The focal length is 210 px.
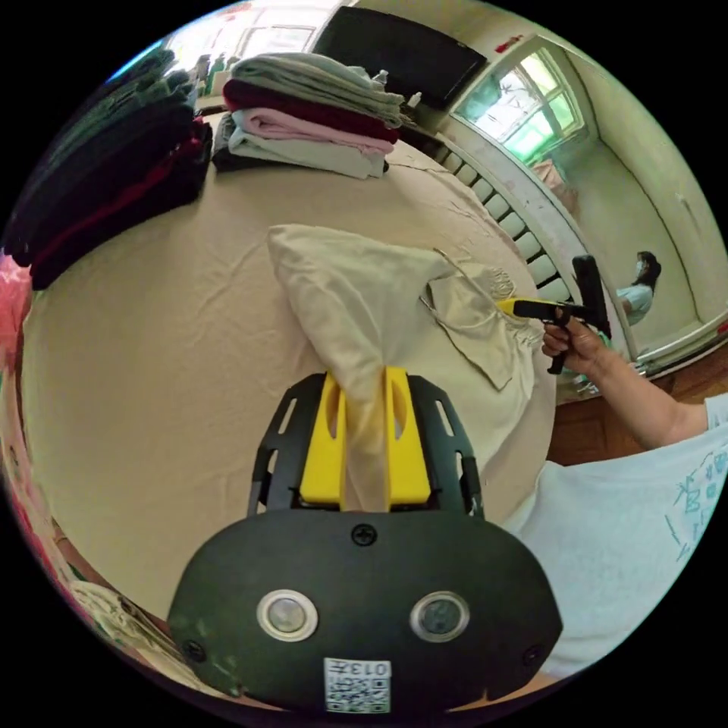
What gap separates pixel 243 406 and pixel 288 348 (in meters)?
0.067

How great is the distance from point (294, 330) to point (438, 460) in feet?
0.571

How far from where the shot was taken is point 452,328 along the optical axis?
273mm

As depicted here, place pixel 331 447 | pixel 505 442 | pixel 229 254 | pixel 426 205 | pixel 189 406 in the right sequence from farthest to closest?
pixel 426 205 → pixel 505 442 → pixel 229 254 → pixel 189 406 → pixel 331 447

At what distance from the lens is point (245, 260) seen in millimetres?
194

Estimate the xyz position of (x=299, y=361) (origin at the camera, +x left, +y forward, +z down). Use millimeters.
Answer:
(64, 192, -8)

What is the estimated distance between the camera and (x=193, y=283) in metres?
0.166

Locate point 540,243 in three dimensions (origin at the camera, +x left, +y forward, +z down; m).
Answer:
(-0.774, 0.663, -0.567)

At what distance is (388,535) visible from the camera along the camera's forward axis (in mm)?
45

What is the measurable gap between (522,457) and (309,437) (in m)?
0.365

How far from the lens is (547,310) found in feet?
0.865

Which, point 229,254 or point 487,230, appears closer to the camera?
point 229,254

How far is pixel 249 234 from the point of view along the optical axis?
0.202 metres

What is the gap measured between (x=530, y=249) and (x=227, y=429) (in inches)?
47.54

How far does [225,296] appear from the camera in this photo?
0.178m

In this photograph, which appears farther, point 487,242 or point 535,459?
point 487,242

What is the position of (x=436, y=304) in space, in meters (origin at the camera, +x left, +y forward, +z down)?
(-0.092, 0.269, -0.087)

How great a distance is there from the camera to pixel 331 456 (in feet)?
0.241

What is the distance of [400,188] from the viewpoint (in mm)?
358

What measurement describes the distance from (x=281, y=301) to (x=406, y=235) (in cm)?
23.9

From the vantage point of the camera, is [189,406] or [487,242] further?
[487,242]

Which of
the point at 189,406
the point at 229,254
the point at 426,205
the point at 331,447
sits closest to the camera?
the point at 331,447

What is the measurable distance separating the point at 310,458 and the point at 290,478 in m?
0.011
